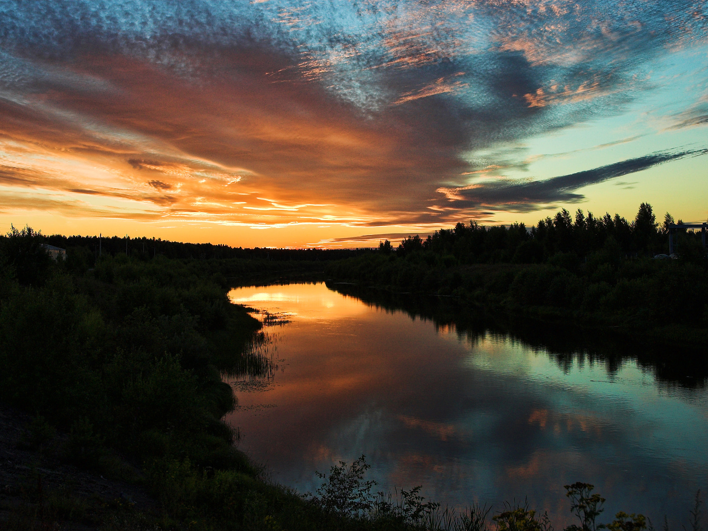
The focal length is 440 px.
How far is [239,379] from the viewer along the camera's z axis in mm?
20923

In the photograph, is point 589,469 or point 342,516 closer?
point 342,516

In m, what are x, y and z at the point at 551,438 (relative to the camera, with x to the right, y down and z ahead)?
(6.68, 5.89, 15.24)

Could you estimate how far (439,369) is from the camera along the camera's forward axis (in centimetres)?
2400

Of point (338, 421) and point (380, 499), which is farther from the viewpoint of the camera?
point (338, 421)

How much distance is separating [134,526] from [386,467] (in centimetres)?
811

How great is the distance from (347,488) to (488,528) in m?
3.19

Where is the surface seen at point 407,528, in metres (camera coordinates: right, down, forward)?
(1.02, 5.10, 8.60)

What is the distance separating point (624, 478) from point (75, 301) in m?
17.3

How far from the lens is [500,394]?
778 inches

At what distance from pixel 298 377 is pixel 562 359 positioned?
15.8 m

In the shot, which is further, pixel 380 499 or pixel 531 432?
pixel 531 432

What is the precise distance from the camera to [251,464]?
1206 centimetres

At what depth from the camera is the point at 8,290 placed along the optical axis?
52.0ft

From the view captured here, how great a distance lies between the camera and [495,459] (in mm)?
13577

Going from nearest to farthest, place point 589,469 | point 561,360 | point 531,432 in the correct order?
point 589,469 → point 531,432 → point 561,360

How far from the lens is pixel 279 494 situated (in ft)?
31.7

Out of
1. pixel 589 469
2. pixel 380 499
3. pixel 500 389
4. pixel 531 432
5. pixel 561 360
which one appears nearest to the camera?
pixel 380 499

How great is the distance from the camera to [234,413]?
16522 millimetres

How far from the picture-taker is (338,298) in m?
62.2

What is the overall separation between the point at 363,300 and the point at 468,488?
158 ft

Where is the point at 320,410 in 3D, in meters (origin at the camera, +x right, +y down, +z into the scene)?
(-1.33, 5.72, 17.25)

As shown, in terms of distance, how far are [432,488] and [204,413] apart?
714 centimetres
